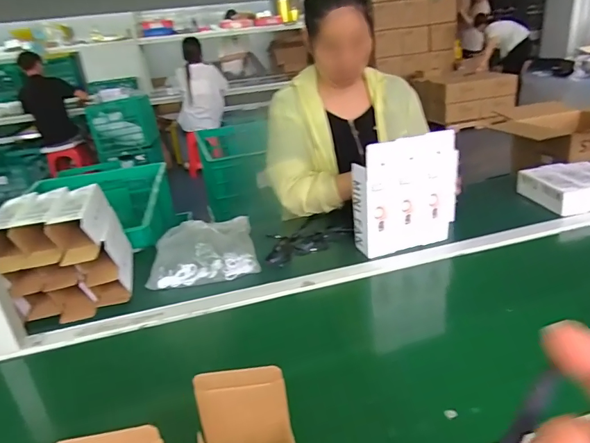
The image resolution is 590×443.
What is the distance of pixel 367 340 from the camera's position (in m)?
0.97

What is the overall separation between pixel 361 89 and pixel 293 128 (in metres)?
0.22

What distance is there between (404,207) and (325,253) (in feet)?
0.67

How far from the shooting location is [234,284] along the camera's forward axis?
2.910 feet

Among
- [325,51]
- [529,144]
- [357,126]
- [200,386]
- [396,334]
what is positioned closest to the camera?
[200,386]

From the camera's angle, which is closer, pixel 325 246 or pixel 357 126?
pixel 325 246

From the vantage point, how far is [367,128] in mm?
1192

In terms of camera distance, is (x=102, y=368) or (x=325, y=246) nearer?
(x=102, y=368)

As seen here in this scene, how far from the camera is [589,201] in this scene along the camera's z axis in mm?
1026

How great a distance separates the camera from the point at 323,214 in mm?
1160

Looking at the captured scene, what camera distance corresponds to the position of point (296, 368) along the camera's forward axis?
91.3cm

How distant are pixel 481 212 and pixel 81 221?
1.99m

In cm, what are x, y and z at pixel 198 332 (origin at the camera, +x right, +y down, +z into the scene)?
(-18.0, 20.9, 79.7)

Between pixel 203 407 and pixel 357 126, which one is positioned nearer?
pixel 203 407

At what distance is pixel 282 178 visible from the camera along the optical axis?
1.11 m

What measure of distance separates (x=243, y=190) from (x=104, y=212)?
90.6cm

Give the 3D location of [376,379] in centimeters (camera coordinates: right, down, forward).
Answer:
(18.7, 36.2, 97.5)

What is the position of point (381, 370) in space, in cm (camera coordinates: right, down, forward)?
(19.9, 34.3, 98.1)

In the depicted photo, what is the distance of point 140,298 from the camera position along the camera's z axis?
0.87 meters

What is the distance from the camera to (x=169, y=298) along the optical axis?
875mm

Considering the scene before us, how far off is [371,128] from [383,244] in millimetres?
412

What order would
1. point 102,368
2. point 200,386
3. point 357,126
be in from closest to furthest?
1. point 200,386
2. point 102,368
3. point 357,126

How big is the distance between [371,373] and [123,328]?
54.8 centimetres
